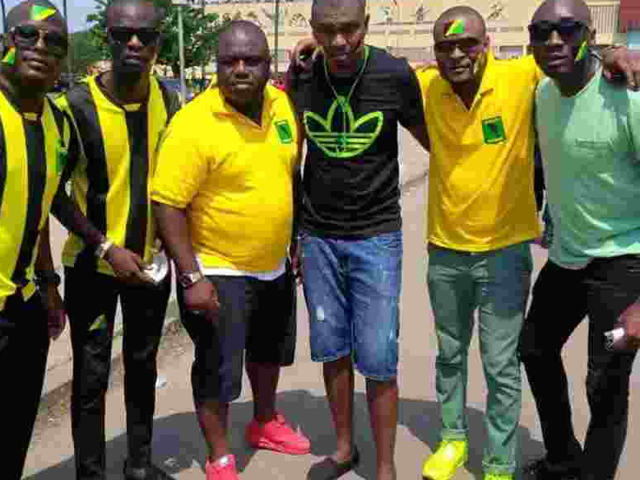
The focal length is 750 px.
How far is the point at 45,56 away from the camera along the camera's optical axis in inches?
109

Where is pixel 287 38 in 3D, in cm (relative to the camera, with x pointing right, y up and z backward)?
(-324, 2007, -7457)

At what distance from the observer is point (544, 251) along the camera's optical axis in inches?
323

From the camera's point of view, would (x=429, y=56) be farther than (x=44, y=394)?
Yes

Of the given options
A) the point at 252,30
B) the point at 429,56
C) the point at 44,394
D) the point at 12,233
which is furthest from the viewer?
the point at 429,56

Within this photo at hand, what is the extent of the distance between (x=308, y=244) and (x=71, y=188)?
3.69 ft

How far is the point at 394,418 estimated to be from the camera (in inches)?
137

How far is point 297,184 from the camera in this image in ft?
11.8

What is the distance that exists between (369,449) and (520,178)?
1.66 metres

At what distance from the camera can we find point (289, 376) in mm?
5044

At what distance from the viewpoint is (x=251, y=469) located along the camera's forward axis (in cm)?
383

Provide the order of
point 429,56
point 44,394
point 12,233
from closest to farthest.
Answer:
point 12,233
point 44,394
point 429,56

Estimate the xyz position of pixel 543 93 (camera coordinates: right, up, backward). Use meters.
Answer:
(0.95, 0.62, -3.21)

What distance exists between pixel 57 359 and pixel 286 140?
2.55 metres

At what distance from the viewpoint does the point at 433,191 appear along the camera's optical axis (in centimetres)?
354

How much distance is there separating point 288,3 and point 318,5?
77.3 metres

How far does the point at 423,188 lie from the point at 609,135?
10377 mm

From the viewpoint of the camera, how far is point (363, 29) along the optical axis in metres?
3.28

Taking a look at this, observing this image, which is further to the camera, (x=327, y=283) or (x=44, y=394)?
(x=44, y=394)

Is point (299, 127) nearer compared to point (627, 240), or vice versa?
point (627, 240)

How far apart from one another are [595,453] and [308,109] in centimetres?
192

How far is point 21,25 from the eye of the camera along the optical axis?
2.73 metres

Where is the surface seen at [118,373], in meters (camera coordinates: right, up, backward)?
(-1.33, -0.88, -4.92)
